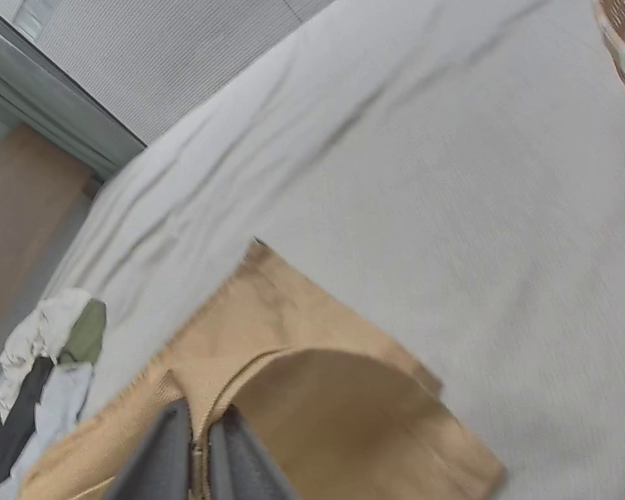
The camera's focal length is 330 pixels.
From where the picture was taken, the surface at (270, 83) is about 729 millimetres away.
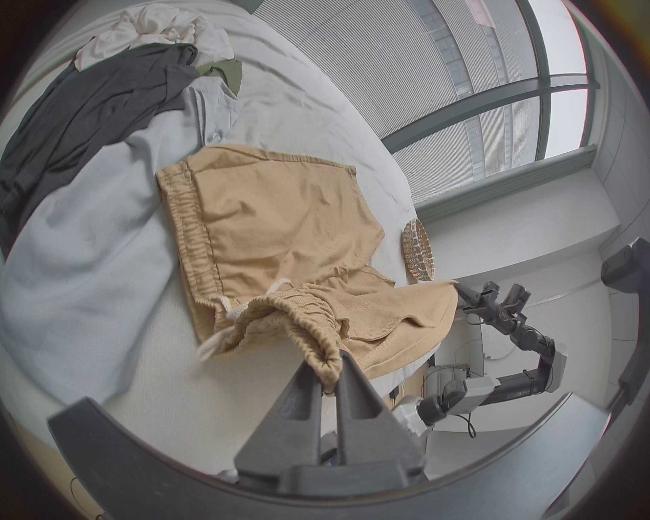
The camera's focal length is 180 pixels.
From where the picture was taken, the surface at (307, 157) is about 328 millimetres away.
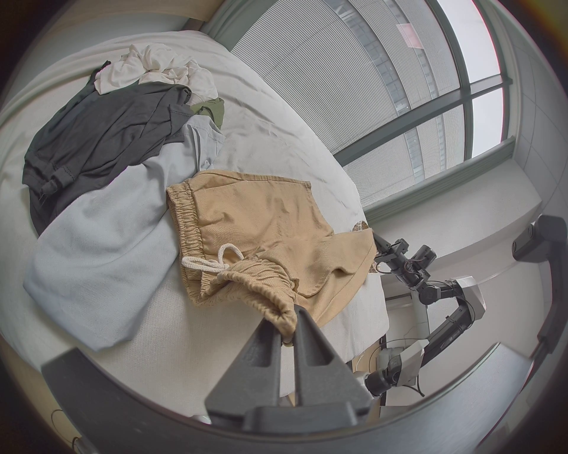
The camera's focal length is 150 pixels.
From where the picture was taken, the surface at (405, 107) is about 920 millimetres away.
